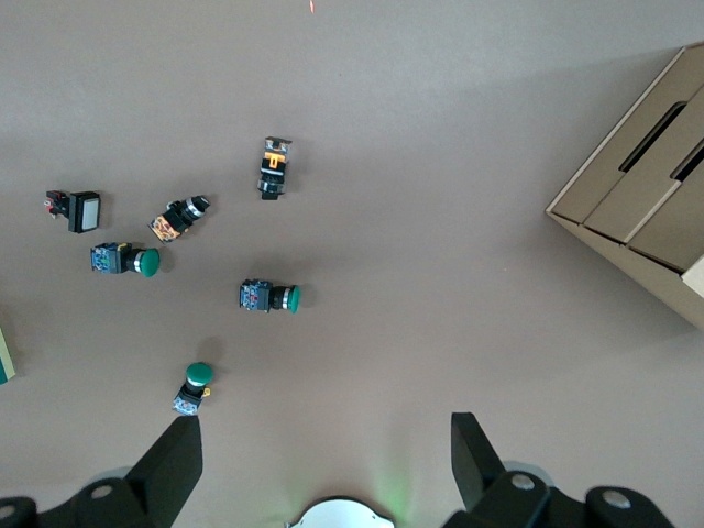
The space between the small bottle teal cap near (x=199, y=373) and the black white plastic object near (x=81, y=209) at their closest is 23 centimetres.
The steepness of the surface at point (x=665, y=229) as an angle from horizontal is 89°.
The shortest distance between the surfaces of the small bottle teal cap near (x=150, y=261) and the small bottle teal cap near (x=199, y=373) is 15 centimetres.
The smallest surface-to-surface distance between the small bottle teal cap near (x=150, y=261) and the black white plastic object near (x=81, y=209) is 7 centimetres.
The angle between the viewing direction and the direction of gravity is 19°.
